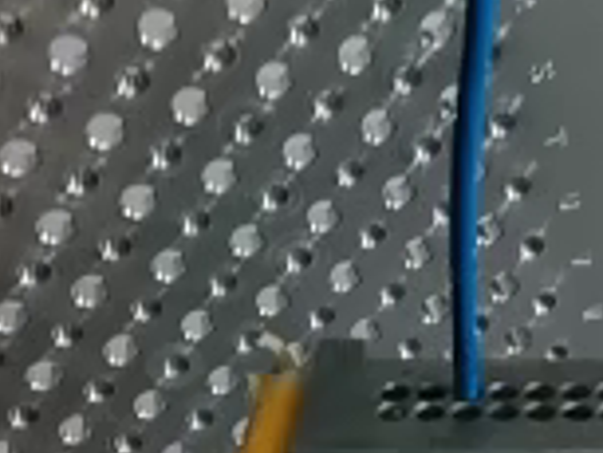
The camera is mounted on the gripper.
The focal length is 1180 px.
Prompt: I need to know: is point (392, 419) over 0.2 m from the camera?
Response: No

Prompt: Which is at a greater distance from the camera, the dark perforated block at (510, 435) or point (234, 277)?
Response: That would be point (234, 277).

